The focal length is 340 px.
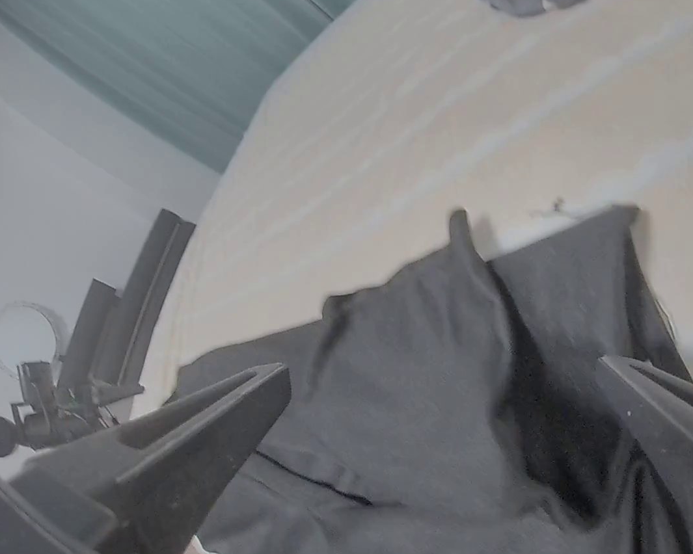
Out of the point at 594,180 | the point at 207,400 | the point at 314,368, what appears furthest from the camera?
the point at 314,368

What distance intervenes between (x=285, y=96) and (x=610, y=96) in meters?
1.00

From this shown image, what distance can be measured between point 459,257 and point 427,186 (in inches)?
3.28

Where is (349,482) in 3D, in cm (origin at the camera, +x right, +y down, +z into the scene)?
(-0.4, 12.2, 19.4)

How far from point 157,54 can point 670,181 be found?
2.44 metres

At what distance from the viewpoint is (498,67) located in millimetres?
210

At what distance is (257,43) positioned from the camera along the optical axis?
1527 mm

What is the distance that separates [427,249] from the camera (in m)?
0.21

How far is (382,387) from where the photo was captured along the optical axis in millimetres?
196

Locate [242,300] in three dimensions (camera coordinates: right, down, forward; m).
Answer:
(-0.140, 0.034, 0.466)

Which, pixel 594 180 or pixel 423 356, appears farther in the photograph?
pixel 423 356

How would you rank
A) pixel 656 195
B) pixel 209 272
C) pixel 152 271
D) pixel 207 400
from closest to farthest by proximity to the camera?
1. pixel 207 400
2. pixel 656 195
3. pixel 209 272
4. pixel 152 271

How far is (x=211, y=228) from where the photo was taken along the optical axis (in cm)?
89.8

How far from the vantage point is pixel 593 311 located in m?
0.11

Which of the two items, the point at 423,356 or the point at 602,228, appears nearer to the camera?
the point at 602,228

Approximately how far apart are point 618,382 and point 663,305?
0.185 feet

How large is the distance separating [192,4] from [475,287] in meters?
2.05

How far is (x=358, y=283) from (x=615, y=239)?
183mm

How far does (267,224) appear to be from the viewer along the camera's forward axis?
500mm

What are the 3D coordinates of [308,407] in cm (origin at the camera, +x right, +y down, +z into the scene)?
(-2.9, 9.3, 24.5)

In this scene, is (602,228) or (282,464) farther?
(282,464)

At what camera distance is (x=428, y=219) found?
8.67 inches

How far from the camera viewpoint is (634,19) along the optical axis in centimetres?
11.8
